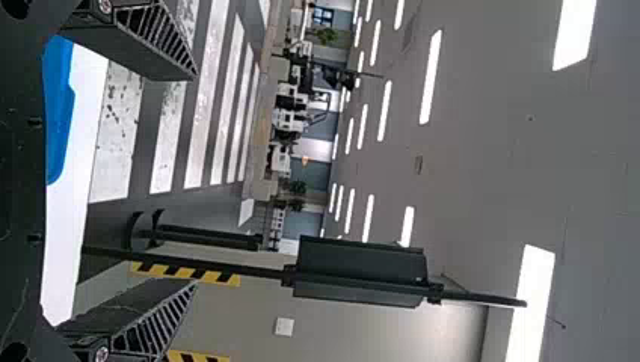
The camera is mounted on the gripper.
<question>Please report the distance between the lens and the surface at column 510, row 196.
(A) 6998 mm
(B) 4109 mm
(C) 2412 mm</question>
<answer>(C) 2412 mm</answer>
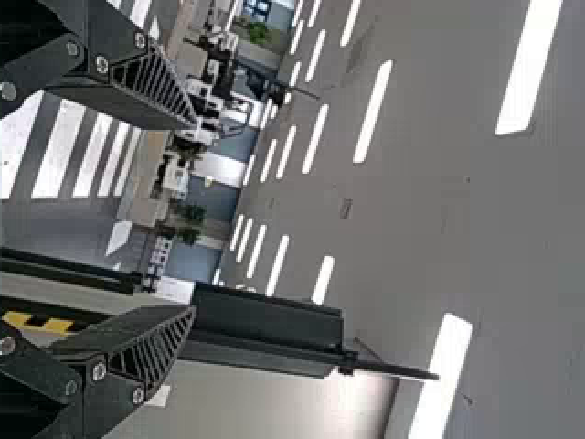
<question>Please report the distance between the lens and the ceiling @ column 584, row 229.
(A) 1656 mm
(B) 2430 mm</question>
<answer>(A) 1656 mm</answer>
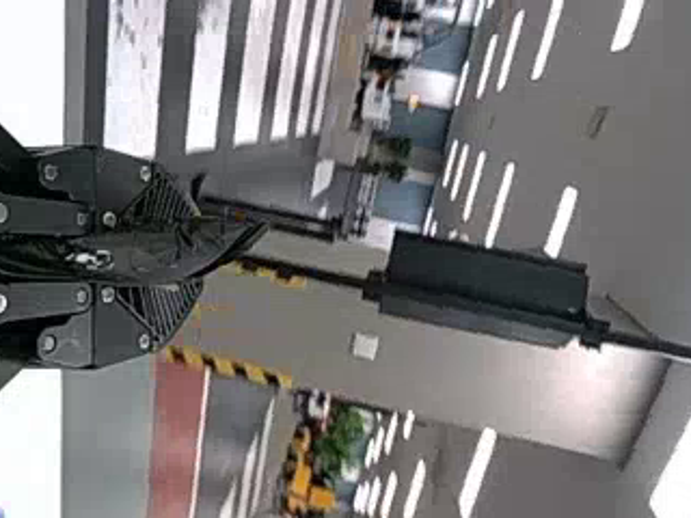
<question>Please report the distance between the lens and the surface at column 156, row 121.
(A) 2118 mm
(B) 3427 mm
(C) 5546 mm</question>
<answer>(A) 2118 mm</answer>
